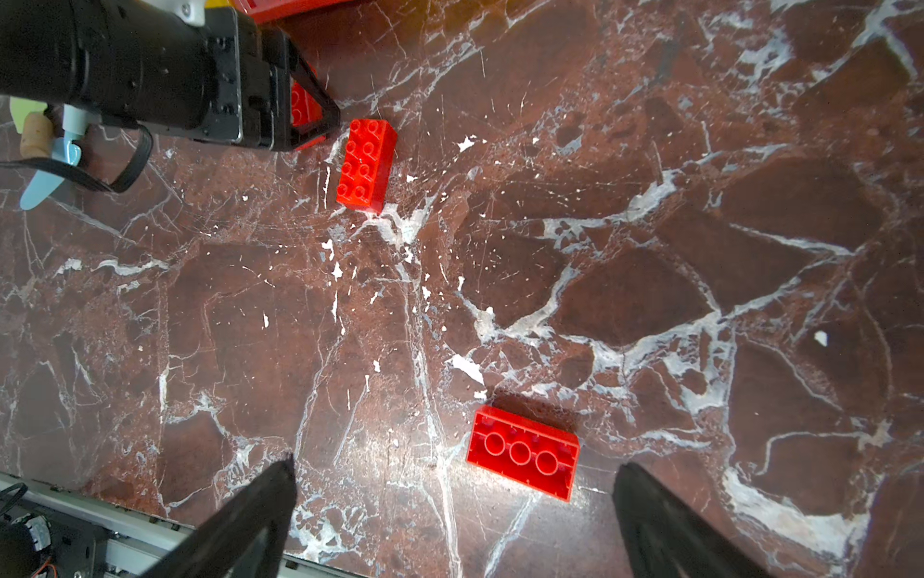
Question: Sweeping right in the camera image, does the gripper travel away from or toward the studs-up red brick at (368,165)?
Answer: Away from.

Question: In Hebrew reading order, which of the upturned red brick at (523,453) or the studs-up red brick at (368,165) would be read last?
Answer: The studs-up red brick.

